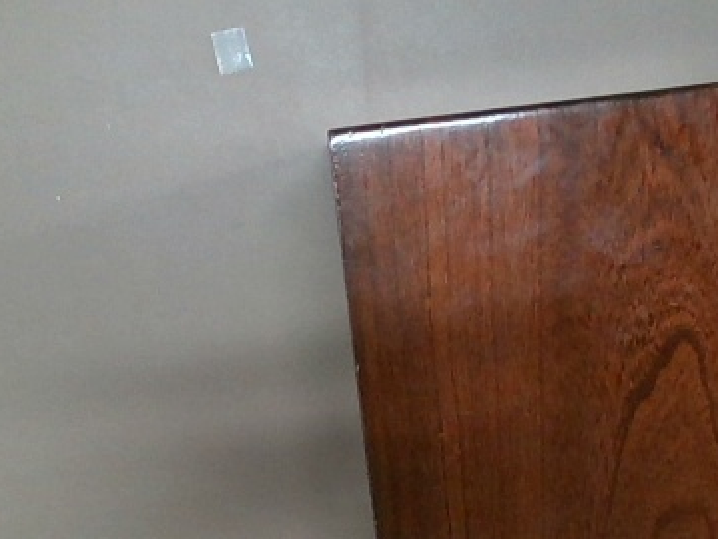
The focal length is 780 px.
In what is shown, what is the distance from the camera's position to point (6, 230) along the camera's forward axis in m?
0.557

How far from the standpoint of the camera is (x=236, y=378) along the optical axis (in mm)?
579

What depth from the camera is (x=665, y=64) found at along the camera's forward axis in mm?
572

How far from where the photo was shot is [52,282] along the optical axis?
56.3 centimetres

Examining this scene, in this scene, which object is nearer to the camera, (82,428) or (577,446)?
(577,446)

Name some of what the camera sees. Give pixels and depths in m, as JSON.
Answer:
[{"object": "box", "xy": [625, 404], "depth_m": 0.379}]

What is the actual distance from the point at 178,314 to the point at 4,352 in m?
0.136

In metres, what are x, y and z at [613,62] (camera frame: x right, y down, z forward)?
(0.182, -0.148, 0.569)

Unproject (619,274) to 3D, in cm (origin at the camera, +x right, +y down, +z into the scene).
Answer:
(12.2, 0.3, 37.1)

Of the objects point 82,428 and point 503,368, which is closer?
point 503,368

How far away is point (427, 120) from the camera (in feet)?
1.181

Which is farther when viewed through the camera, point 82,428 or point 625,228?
point 82,428

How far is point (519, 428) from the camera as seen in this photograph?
0.377 meters

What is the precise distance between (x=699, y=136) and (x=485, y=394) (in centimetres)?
15.5

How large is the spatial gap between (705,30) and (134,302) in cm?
45.8

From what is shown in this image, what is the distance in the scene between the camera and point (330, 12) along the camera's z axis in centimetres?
55.3

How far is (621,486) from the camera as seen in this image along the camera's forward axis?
0.384 m

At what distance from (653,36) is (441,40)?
0.498 ft
